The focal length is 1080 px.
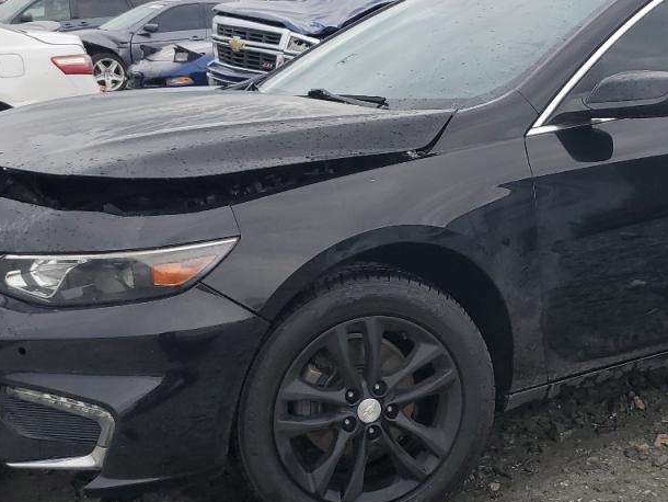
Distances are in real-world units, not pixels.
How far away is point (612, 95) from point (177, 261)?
1333 mm

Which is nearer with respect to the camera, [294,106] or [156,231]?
[156,231]

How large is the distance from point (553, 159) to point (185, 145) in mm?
1064

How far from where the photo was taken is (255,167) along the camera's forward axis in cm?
274

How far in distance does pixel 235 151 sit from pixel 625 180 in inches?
47.7

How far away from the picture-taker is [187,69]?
12723 mm

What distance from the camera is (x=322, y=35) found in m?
9.72

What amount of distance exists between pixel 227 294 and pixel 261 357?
191 mm

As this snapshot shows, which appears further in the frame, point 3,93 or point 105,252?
point 3,93

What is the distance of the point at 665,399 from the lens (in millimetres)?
3948

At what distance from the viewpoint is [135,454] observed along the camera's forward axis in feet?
8.76

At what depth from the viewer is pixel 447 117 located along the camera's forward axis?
10.0ft

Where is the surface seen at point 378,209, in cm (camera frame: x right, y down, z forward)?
(12, -11, 283)

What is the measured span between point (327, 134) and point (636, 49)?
112 centimetres

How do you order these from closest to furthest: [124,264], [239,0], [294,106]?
[124,264] < [294,106] < [239,0]

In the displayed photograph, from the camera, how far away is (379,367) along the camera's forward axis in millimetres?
2878

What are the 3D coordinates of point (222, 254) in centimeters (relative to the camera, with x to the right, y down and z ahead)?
(-27, 1, 267)

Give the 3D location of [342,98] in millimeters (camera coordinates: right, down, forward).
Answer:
(29, -503, 3555)

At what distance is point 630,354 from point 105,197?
1.67 m

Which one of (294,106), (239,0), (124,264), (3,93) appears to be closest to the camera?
(124,264)

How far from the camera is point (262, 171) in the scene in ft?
9.08

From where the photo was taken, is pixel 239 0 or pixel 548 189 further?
pixel 239 0

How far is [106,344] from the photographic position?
2605 mm
